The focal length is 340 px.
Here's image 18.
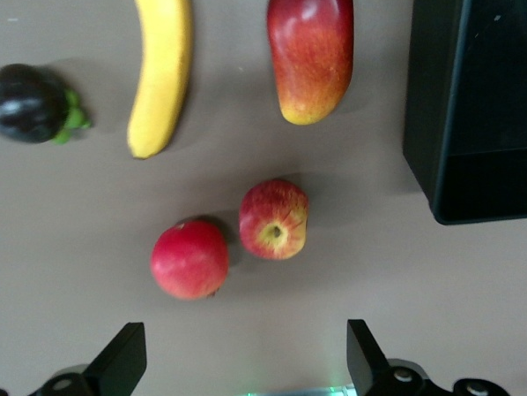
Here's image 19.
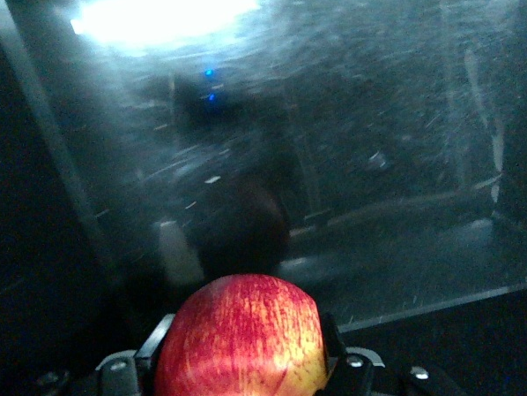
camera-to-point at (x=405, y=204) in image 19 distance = 7 inches
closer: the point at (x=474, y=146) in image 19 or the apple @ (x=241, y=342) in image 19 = The apple @ (x=241, y=342) in image 19
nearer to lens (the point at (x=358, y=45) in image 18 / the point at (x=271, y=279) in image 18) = The point at (x=358, y=45) in image 18
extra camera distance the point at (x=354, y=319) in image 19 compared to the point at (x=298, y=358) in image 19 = 4 inches
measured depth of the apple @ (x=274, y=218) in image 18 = 12 inches
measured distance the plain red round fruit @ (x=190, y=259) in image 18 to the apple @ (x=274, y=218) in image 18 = 4 inches
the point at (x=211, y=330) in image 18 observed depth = 18 inches
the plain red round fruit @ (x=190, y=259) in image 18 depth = 13 inches
